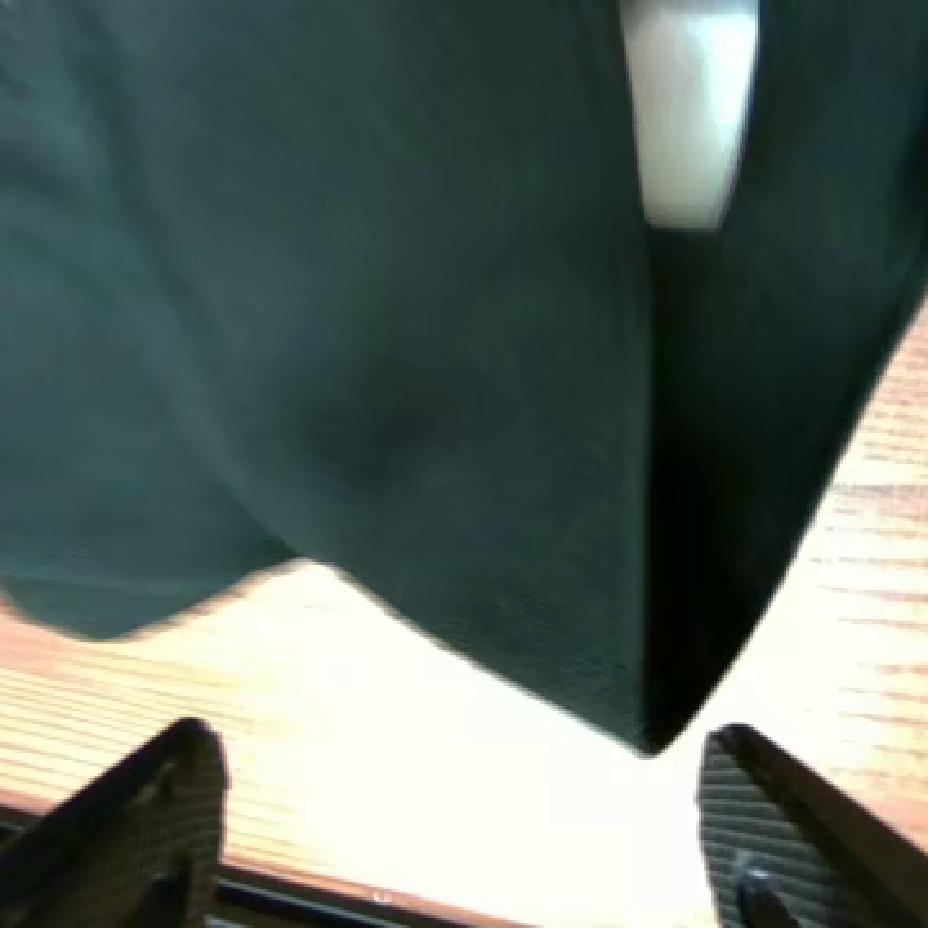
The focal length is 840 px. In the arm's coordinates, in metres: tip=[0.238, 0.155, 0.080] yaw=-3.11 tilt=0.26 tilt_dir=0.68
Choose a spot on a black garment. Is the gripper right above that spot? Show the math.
Black garment: at (166, 292)
Where the gripper would land: (542, 442)
Gap right in the image ≈ -0.072 m
Gap up in the image ≈ 0.021 m
Image right, in the arm's axes = (cos(yaw), sin(yaw)) = (cos(-3.11), sin(-3.11)) = (-1.000, -0.032)
Image up, in the arm's axes = (-sin(yaw), cos(yaw)) = (0.032, -1.000)
Move = gap right × image right + gap up × image up = -0.072 × (-1.000, -0.032) + 0.021 × (0.032, -1.000) = (0.073, -0.019) m
Goal = tip + move = (0.238, 0.155) + (0.073, -0.019) = (0.311, 0.136) m
Distance to move = √(0.073² + (-0.019)²) = 0.075 m
Lined up (within 0.02 m)? 0.075 ≥ 0.02, so no
